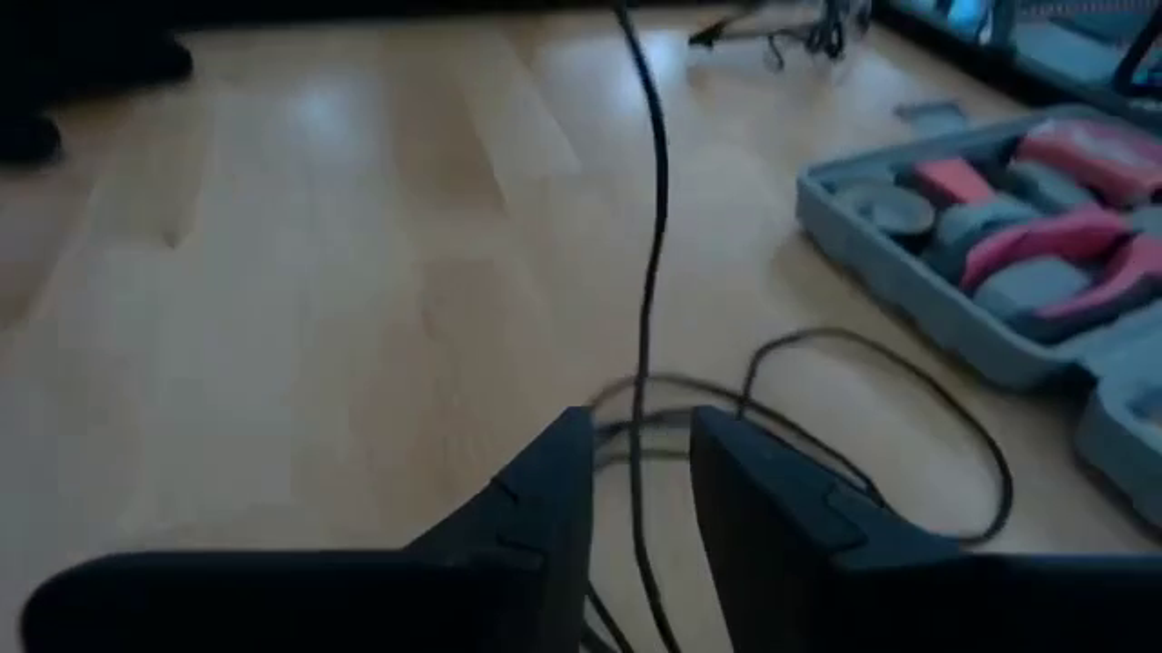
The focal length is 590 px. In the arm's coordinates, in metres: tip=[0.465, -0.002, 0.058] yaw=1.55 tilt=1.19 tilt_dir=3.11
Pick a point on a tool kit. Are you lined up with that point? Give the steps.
Tool kit: pixel (990, 224)
Going straight down, the gripper lands at: (617, 571)
Gap right in the picture ≈ 0.152 m
Gap up in the picture ≈ 0.134 m
Picture right, in the arm's axes = (cos(yaw), sin(yaw)) = (cos(1.55), sin(1.55)) = (0.021, 1.000)
Picture up, in the arm's axes = (-sin(yaw), cos(yaw)) = (-1.000, 0.021)
Move = gap right × picture right + gap up × picture up = 0.152 × (0.021, 1.000) + 0.134 × (-1.000, 0.021) = (-0.131, 0.155) m
Target = tip + move = (0.465, -0.002) + (-0.131, 0.155) = (0.334, 0.153) m
Distance to move = √((-0.131)² + 0.155²) = 0.203 m
Lined up (within 0.02 m)? 0.203 ≥ 0.02, so no
